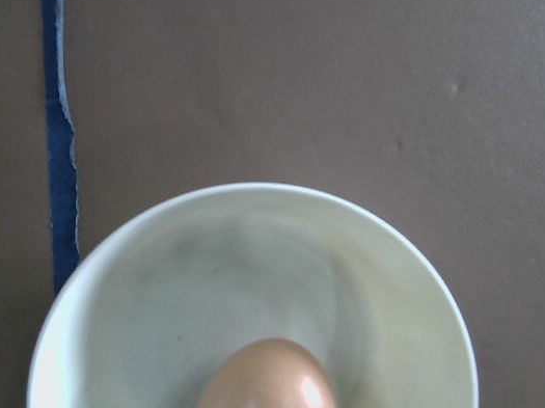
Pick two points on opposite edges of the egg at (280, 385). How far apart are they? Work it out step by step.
True size ≈ 4.1 cm
Edge pixels: (208, 385), (330, 385)
Apparent size = 330 - 208 = 122 px
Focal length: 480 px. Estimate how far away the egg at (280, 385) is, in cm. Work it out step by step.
Distance from the camera = focal length × true size / apparent size = 480 × 4.1 / 122 = 16.1 cm
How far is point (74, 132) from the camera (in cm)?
16.9
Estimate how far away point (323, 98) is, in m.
0.171
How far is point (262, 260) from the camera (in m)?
0.167
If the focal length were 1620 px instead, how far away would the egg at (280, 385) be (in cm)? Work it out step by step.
Distance from the camera = focal length × true size / apparent size = 1620 × 4.1 / 122 = 54.4 cm
